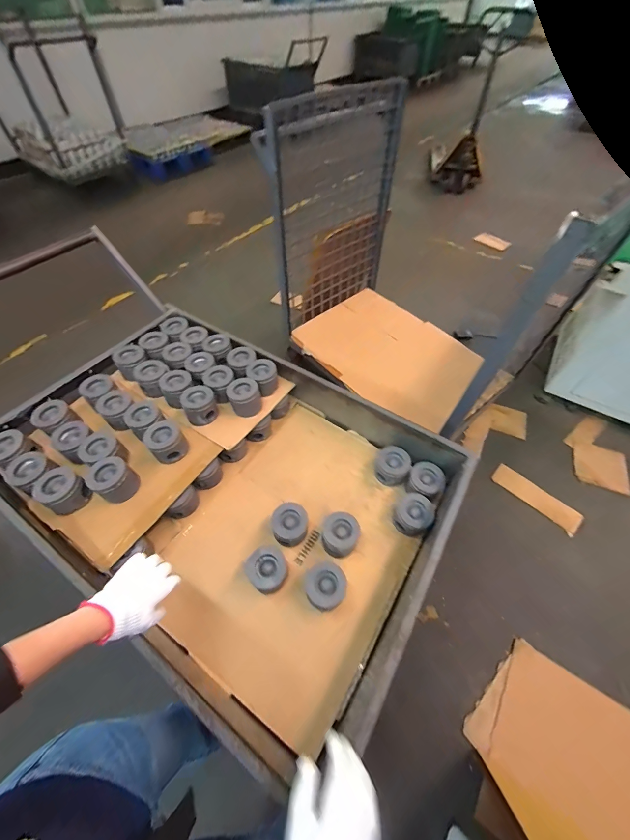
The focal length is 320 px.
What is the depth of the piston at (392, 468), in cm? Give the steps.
Edge pixels: (392, 445), (392, 486)
Real size ≈ 11.5 cm
Size in the image = 486 − 445 = 41 px
Depth = focal length × real size / size in the image = 320 × 11.5 / 41 = 89.8 cm
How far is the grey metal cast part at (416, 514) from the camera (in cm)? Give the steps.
Edge pixels: (413, 492), (413, 536)
Real size ≈ 11.4 cm
Size in the image = 536 − 492 = 44 px
Depth = focal length × real size / size in the image = 320 × 11.4 / 44 = 82.9 cm
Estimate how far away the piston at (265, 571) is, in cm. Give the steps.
Edge pixels: (266, 546), (266, 595)
Real size ≈ 11.4 cm
Size in the image = 595 − 546 = 49 px
Depth = focal length × real size / size in the image = 320 × 11.4 / 49 = 74.4 cm
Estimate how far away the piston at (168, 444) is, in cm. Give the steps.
Edge pixels: (153, 423), (180, 460)
Real size ≈ 12.0 cm
Size in the image = √((180 − 153)² + (460 − 423)²) = 46 px
Depth = focal length × real size / size in the image = 320 × 12.0 / 46 = 83.5 cm
